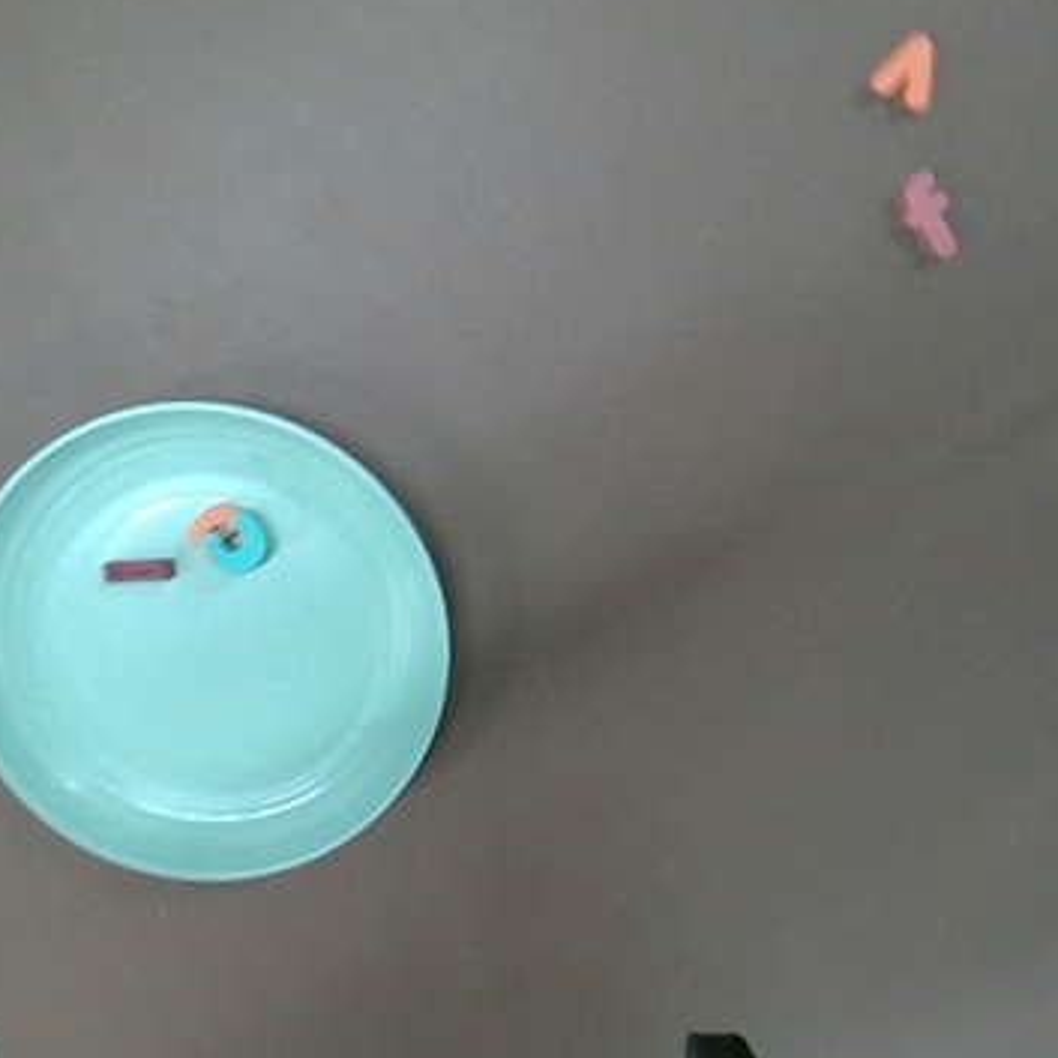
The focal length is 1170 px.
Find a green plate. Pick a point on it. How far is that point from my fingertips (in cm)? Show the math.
Where the fingertips would meet: pixel (347, 1057), depth ~ 16.4 cm
Green plate: pixel (199, 741), depth ~ 49.1 cm
Ahead = object depth - fingertip depth = 49.1 - 16.4 = 32.7 cm
Right of the fingertips ~ -8.3 cm
Down from the fingertips ~ -1.0 cm
Straight-line distance = sqrt(ahead**2 + right**2 + down**2) = sqrt(32.7**2 + (-8.3)**2 + (-1.0)**2) = 33.8 cm
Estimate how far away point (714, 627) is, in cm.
49.0
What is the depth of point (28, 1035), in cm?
52.9
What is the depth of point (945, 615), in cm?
49.0
